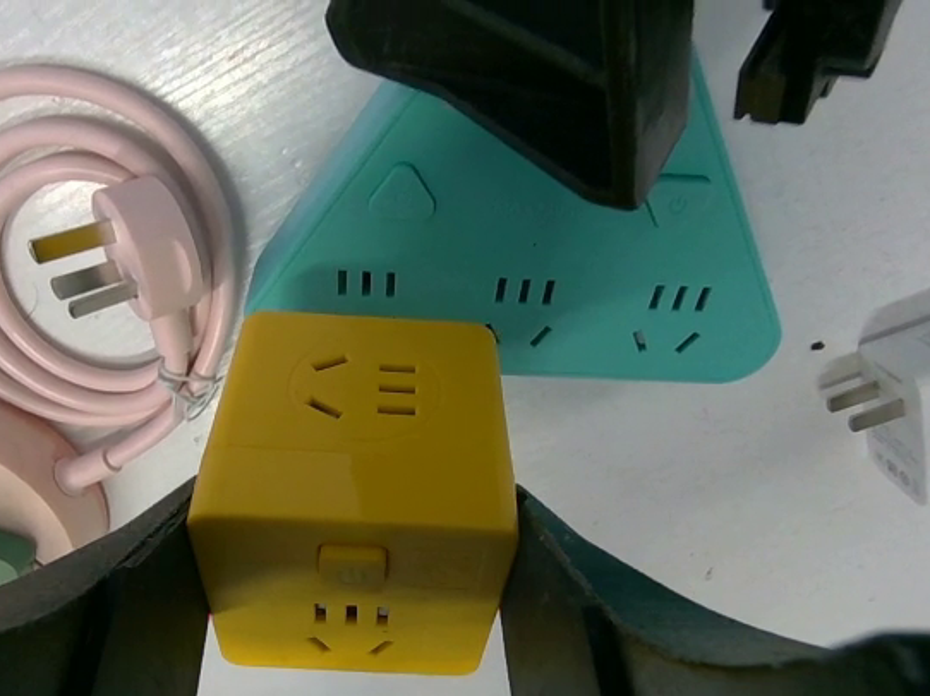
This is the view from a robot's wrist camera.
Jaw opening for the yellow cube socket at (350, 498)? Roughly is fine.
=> That'd be about 6 centimetres.
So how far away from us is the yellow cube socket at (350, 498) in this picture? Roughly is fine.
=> Maybe 12 centimetres.
